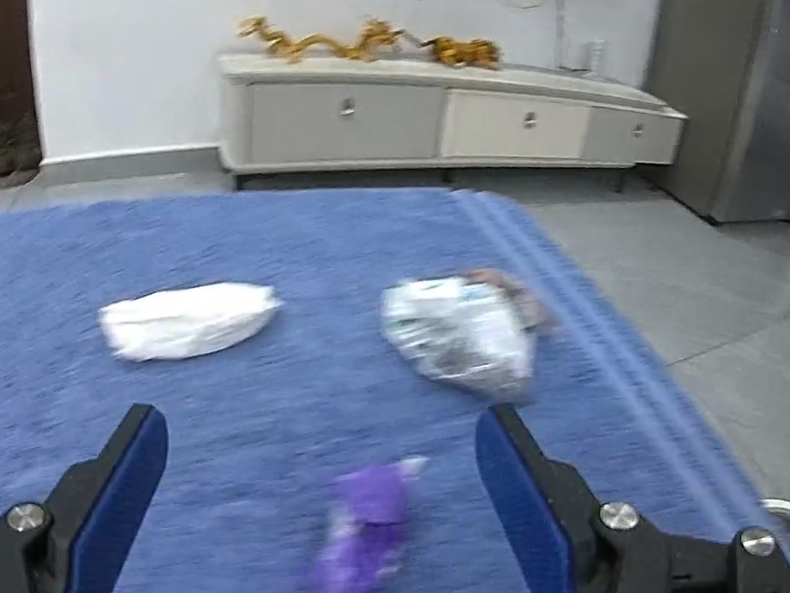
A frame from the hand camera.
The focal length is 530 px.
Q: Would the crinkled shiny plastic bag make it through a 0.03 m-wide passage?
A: No.
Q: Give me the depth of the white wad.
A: 0.318 m.
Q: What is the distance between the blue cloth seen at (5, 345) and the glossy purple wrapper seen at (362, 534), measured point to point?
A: 0.265 m.
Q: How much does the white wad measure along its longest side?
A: 0.115 m.
